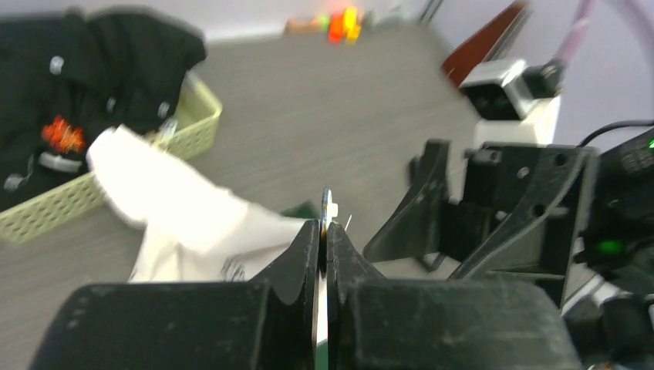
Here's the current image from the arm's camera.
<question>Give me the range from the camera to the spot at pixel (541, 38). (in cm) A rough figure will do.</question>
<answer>Roughly 69 centimetres.</answer>
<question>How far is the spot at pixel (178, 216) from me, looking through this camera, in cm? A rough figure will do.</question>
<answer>Roughly 42 centimetres.</answer>
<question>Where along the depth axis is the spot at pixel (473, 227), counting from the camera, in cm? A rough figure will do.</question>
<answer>Roughly 26 centimetres.</answer>
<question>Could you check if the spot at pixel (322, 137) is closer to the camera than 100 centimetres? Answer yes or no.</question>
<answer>Yes.</answer>
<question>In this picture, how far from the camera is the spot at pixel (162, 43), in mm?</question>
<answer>Roughly 437 millimetres.</answer>
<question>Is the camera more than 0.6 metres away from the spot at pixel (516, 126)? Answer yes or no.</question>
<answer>No.</answer>
